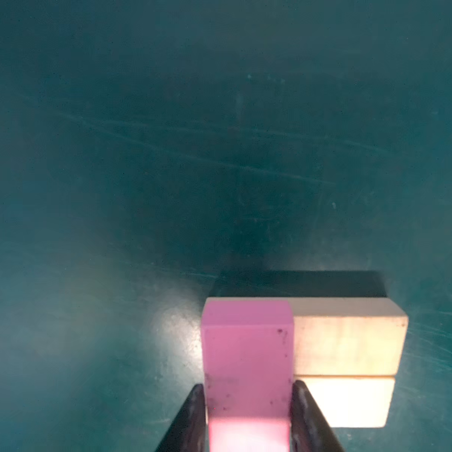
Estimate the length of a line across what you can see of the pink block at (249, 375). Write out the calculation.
True size: about 2.9 cm
Edge pixels: (204, 375), (293, 375)
Size in pixels = 293 - 204 = 89 px
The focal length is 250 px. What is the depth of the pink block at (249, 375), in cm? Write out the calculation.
Depth = focal length * true size / size in pixels = 250 * 2.9 / 89 = 8.1 cm
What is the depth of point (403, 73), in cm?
8.3
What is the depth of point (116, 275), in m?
0.105
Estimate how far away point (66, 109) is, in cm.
8.8
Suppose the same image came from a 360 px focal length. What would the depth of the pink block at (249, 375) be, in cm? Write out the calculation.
Depth = focal length * true size / size in pixels = 360 * 2.9 / 89 = 11.7 cm
